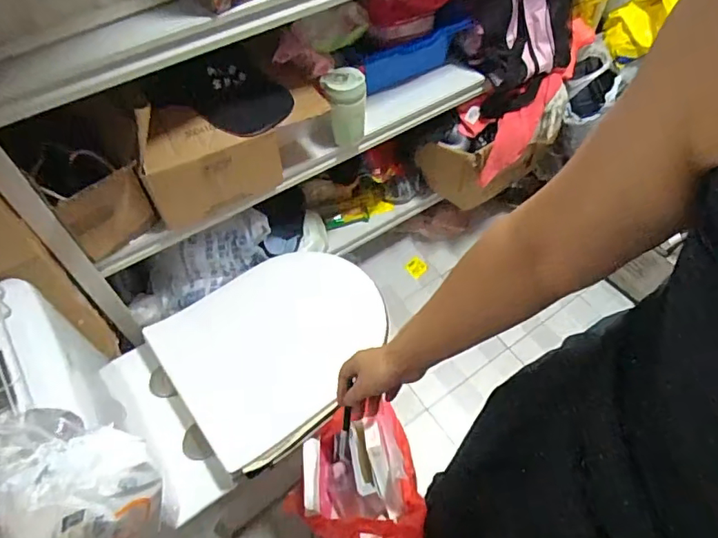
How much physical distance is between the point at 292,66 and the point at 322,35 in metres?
0.082

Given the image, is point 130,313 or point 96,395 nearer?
point 96,395

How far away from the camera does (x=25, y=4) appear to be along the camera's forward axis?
67.3 centimetres

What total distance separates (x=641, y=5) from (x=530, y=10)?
37.8 cm

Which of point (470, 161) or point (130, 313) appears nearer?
point (130, 313)

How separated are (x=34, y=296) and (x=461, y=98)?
963 millimetres

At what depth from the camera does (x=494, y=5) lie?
111.9cm

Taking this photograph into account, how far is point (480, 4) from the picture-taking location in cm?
110.0

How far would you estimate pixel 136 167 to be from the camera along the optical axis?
2.853 feet

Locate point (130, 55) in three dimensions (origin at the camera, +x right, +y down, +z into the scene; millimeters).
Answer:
(-322, -303, 745)

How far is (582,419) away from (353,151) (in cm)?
77.1

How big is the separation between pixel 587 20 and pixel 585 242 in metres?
1.205

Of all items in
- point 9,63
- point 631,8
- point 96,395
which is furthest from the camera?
point 631,8

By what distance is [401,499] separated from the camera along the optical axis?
984 mm

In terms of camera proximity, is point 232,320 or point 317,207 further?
point 317,207

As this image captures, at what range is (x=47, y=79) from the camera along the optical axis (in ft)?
2.326

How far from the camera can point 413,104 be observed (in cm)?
120.0

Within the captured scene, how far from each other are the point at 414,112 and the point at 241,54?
0.446 metres

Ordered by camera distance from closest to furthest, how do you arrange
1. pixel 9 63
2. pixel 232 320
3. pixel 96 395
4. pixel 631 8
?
pixel 9 63
pixel 96 395
pixel 232 320
pixel 631 8

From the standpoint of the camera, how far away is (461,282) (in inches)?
19.13

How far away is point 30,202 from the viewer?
80.8 cm

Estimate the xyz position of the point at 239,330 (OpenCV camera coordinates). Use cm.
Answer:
(-24.2, 12.3, 110.5)

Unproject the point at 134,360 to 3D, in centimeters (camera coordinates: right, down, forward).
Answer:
(-43.5, 17.6, 106.7)
